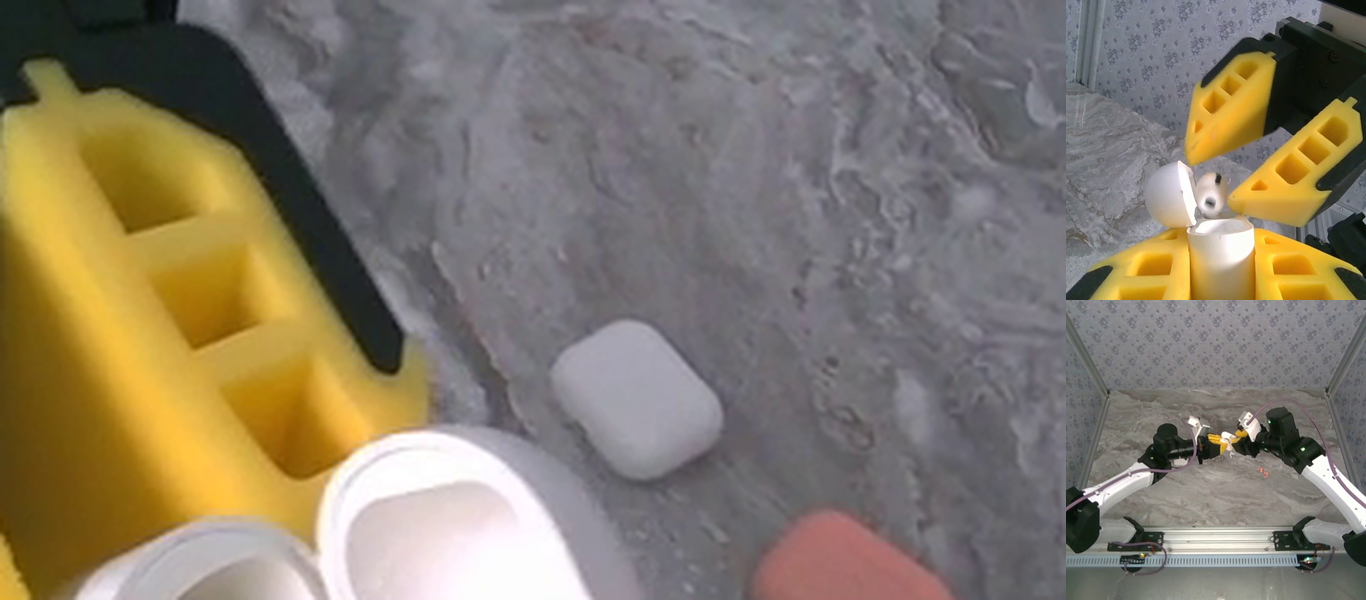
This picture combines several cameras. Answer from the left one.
Q: How much jaw opening does the small white case seen at (x=637, y=398) require (metres)? No need to be exact. Tell me briefly.
A: Approximately 0.06 m.
